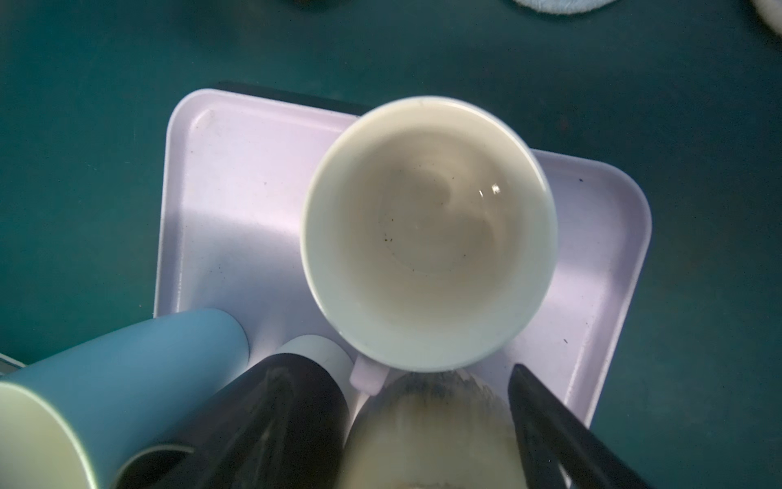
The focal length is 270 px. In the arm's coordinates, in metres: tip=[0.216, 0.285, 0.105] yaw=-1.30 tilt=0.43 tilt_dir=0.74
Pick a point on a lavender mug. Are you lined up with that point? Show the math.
Lavender mug: pixel (427, 229)
Where the gripper would land: (390, 377)
Offset right in the image ≈ 0.007 m
Offset up in the image ≈ 0.043 m
Image right, in the arm's axes = (cos(yaw), sin(yaw)) = (cos(-1.30), sin(-1.30)) = (0.267, -0.964)
Image up, in the arm's axes = (-sin(yaw), cos(yaw)) = (0.964, 0.267)
Move = offset right * image right + offset up * image up = 0.007 * (0.267, -0.964) + 0.043 * (0.964, 0.267) = (0.043, 0.005) m
Goal = tip + move = (0.216, 0.285) + (0.043, 0.005) = (0.259, 0.290) m
Distance to move = sqrt(0.043^2 + 0.005^2) = 0.043 m
Lined up (within 0.02 m)? 0.043 >= 0.02, so no
